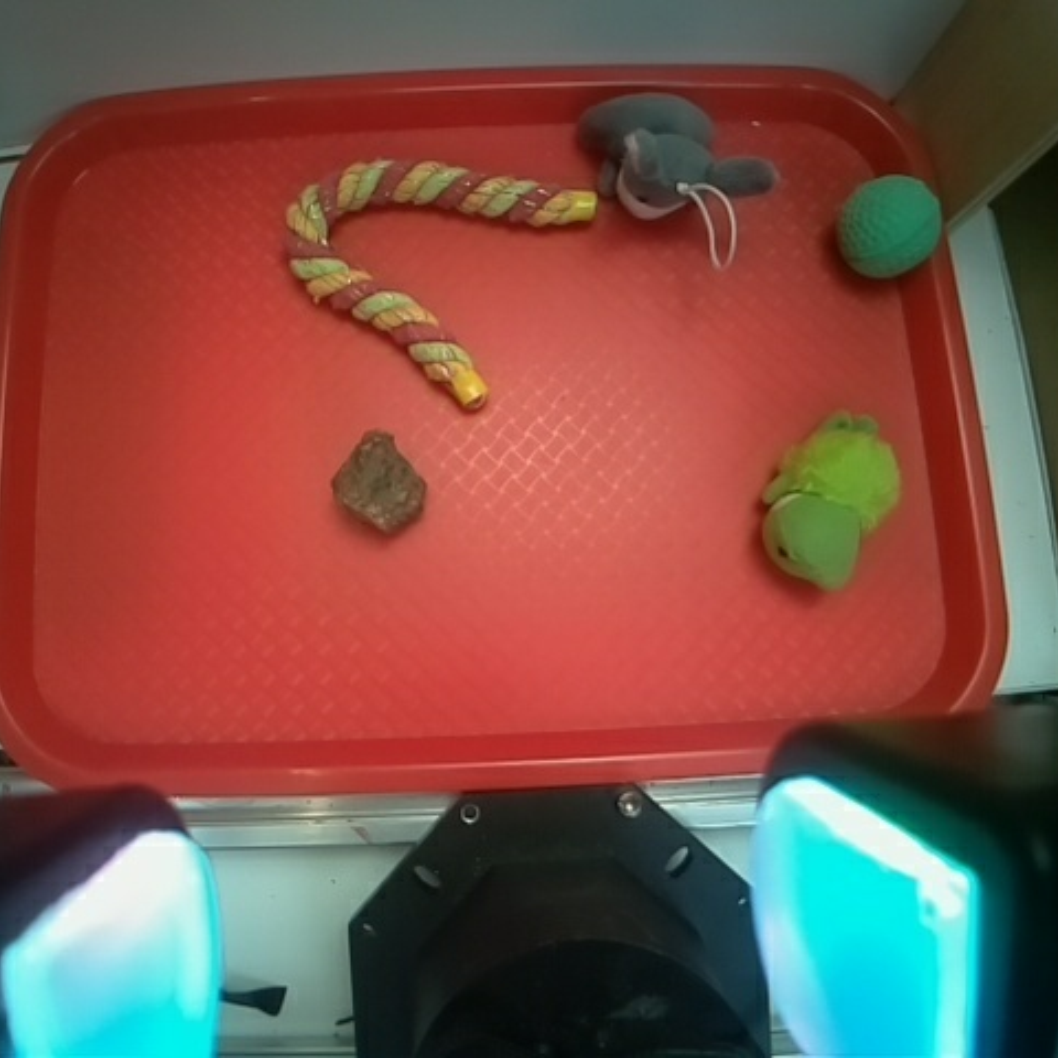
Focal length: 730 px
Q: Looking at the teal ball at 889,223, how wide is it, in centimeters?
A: The width of the teal ball at 889,223 is 4.2 cm.
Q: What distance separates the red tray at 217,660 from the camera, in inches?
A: The z-distance from the camera to the red tray at 217,660 is 11.3 in.
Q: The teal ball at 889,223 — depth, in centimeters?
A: The teal ball at 889,223 is at a depth of 28.6 cm.
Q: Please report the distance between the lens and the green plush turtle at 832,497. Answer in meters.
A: The camera sees the green plush turtle at 832,497 at a depth of 0.272 m.
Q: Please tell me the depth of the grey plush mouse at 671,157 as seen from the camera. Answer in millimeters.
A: The grey plush mouse at 671,157 is at a depth of 274 mm.
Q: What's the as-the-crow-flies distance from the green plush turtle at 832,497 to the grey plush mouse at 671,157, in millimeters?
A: The direct distance between the green plush turtle at 832,497 and the grey plush mouse at 671,157 works out to 144 mm.
